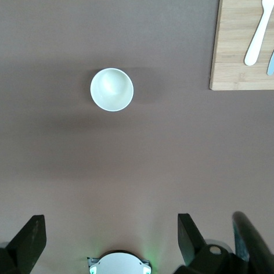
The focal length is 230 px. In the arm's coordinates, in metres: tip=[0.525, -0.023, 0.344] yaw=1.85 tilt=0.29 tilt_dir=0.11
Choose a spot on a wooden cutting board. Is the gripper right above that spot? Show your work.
Wooden cutting board: pixel (229, 53)
Going straight down, the gripper lands at: (126, 100)
Error right in the picture ~ 0.200 m
Error up in the picture ~ 0.094 m
Picture right, in the arm's axes = (cos(yaw), sin(yaw)) = (cos(1.85), sin(1.85)) = (-0.276, 0.961)
Picture up, in the arm's axes = (-sin(yaw), cos(yaw)) = (-0.961, -0.276)
Move = error right * picture right + error up * picture up = 0.200 * (-0.276, 0.961) + 0.094 * (-0.961, -0.276) = (-0.146, 0.166) m
Goal = tip + move = (0.525, -0.023) + (-0.146, 0.166) = (0.379, 0.143) m
Distance to move = sqrt((-0.146)**2 + 0.166**2) = 0.221 m
Lined up (within 0.02 m)? 0.221 >= 0.02, so no
